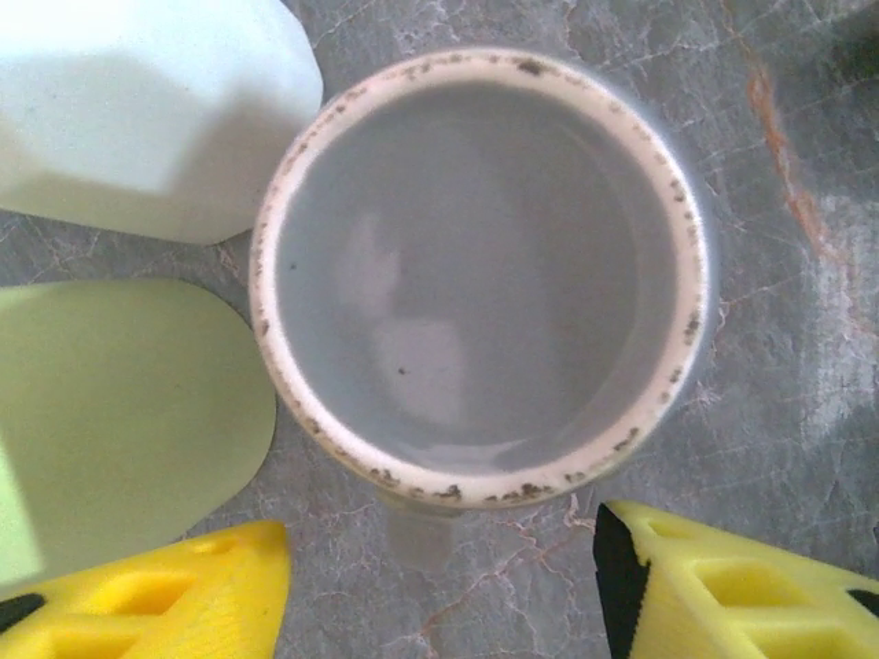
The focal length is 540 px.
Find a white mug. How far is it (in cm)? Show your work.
Position in the image: (484, 257)
Opposite edges: (329, 452), (632, 104)
Size in the image = sqrt((632 - 329)^2 + (452 - 104)^2) = 461 px
Real size ≈ 5.1 cm
Distance from the camera = focal length * real size / size in the image = 540 * 5.1 / 461 = 6.0 cm
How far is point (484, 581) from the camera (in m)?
0.172
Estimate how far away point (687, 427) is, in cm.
15.7
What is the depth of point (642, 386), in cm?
5.9
